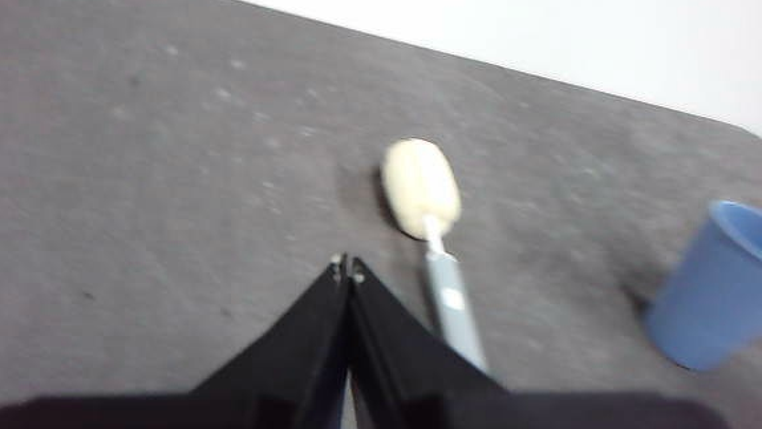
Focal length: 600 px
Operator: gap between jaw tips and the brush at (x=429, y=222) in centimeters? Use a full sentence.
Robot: The gap between the jaw tips and the brush at (x=429, y=222) is about 31.3 centimetres.
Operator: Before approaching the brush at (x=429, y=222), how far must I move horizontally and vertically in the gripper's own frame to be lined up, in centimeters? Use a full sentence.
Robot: To center the brush at (x=429, y=222) on the tool axis, the gripper moves 6.0 centimetres right and 12.7 centimetres down.
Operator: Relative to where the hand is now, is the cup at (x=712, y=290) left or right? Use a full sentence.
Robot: Relative to the gripper, the cup at (x=712, y=290) is on the right.
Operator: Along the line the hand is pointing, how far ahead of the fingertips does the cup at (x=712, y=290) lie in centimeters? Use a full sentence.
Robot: Only counting the approach direction, the cup at (x=712, y=290) is forward of the fingertip plane by 23.9 centimetres.
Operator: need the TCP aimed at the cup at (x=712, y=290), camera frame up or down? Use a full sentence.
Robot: To point right at the cup at (x=712, y=290), the image-frame shift for the gripper is down.
